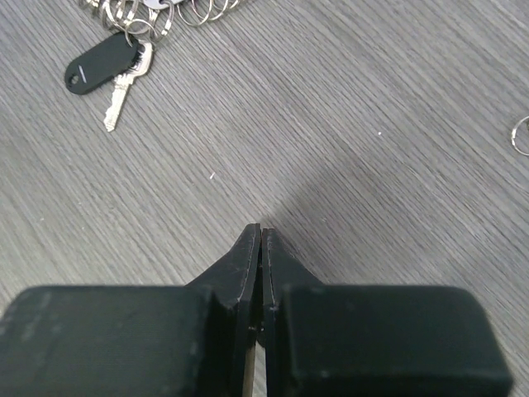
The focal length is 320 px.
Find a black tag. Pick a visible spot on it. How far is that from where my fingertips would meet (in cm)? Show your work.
Where the fingertips would meet: pixel (259, 237), depth ≈ 14.9 cm
Black tag: pixel (112, 55), depth ≈ 17.5 cm
Ahead = object depth - fingertip depth = 17.5 - 14.9 = 2.6 cm
Right of the fingertips ≈ -8.1 cm
Down from the fingertips ≈ -9.6 cm
Distance = sqrt(ahead^2 + right^2 + down^2) = sqrt(2.6^2 + (-8.1)^2 + (-9.6)^2) = 12.8 cm
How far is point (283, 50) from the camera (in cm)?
16.4
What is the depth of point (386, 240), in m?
0.151
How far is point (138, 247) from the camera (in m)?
0.170
